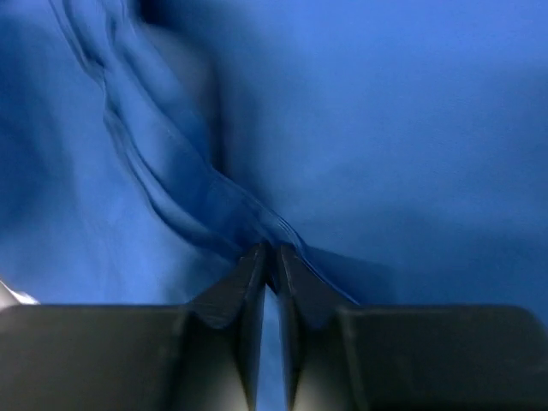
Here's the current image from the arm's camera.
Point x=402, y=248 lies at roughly 11.1 cm from the camera.
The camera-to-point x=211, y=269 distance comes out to 14.2 cm.
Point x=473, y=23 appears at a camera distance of 8.9 cm.
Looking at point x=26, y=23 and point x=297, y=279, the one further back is point x=26, y=23.
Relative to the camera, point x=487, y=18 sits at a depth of 8.7 cm.
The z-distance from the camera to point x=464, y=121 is 9.5 cm.
